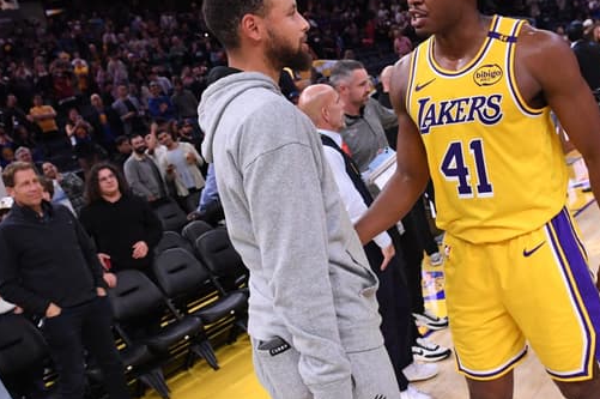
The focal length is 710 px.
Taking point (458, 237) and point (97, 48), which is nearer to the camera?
point (458, 237)

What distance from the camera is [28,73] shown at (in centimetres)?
1357

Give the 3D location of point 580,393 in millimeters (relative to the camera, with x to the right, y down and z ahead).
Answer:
(804, 557, 1956)

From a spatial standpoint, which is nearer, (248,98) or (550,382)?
(248,98)

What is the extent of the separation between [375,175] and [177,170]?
472 cm

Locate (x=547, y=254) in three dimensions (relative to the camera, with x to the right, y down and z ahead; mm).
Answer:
(703, 156, 1952)

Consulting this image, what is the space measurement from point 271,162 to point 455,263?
0.90m

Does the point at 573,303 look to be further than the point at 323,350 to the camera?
Yes

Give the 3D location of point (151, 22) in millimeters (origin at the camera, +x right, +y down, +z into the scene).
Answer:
(-4121, -4943, 20257)

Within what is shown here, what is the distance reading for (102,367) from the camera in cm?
422

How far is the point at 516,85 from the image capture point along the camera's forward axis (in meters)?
1.88

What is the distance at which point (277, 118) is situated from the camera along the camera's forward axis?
1.47 metres

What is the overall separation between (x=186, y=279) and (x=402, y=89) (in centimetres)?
345

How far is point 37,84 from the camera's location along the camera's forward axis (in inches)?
521

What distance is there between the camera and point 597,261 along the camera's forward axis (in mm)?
4916

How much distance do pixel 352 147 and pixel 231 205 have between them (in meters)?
2.63

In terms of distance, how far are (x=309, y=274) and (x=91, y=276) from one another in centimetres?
299

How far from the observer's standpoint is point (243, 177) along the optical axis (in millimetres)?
1506

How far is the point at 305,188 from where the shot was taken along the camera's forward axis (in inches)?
57.6

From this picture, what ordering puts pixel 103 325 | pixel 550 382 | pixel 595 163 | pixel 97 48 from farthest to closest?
pixel 97 48 > pixel 103 325 > pixel 550 382 > pixel 595 163

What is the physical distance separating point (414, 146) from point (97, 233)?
3461 mm

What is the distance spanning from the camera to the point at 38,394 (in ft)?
14.3

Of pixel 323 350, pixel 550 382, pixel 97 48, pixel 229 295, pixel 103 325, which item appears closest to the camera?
pixel 323 350
